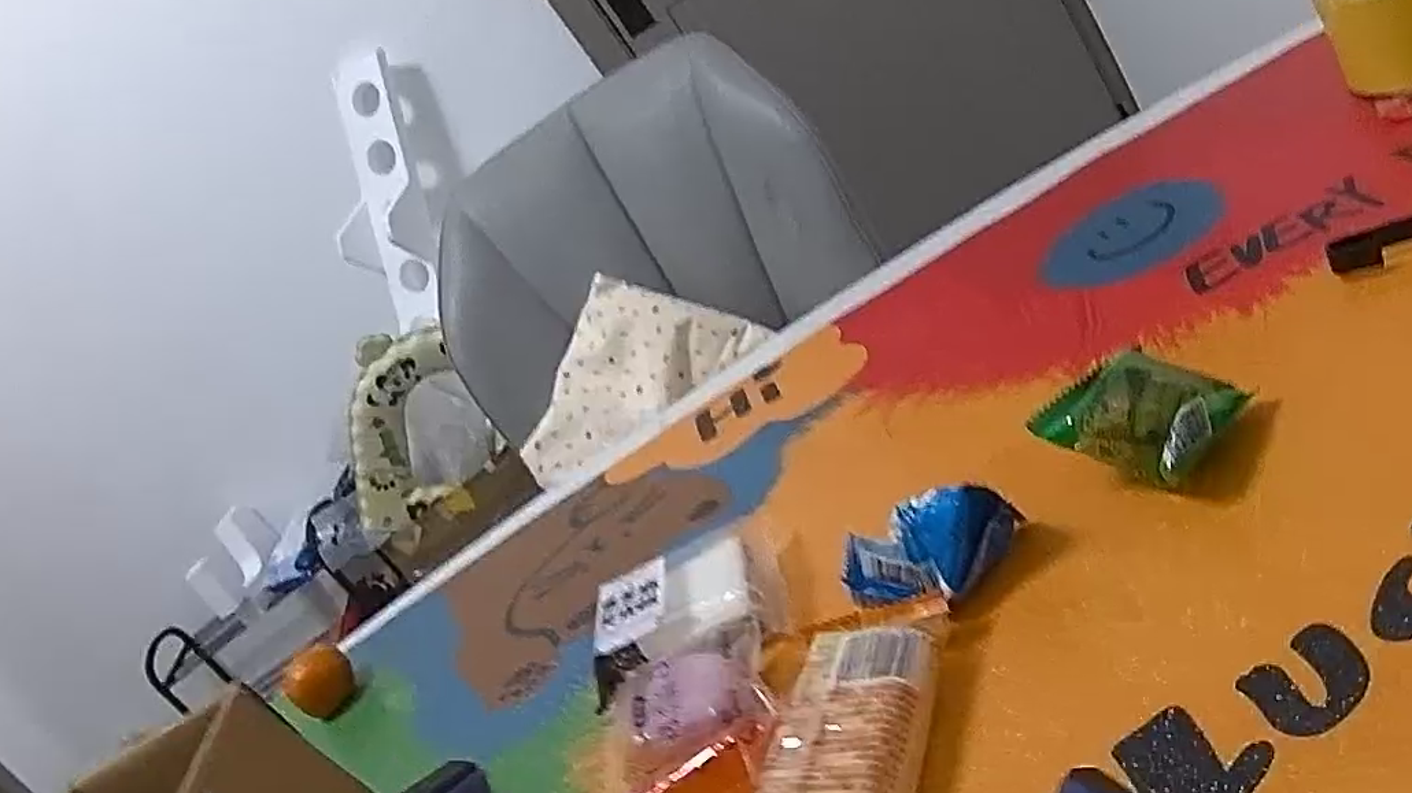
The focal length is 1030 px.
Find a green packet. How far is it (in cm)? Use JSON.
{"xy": [1139, 411], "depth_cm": 28.7}
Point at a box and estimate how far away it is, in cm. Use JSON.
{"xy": [233, 751], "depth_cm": 32.4}
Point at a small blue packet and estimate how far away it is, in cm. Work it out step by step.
Location: (949, 534)
Endpoints: (857, 600), (1005, 501)
Size in pixels = √((1005 − 857)² + (600 − 501)²) = 178 px
True size ≈ 5.4 cm
Depth = focal length × true size ÷ size in pixels = 1030 × 5.4 ÷ 178 = 31.2 cm
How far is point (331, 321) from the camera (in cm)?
192.8
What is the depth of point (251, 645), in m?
2.268
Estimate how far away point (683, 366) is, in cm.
104.2
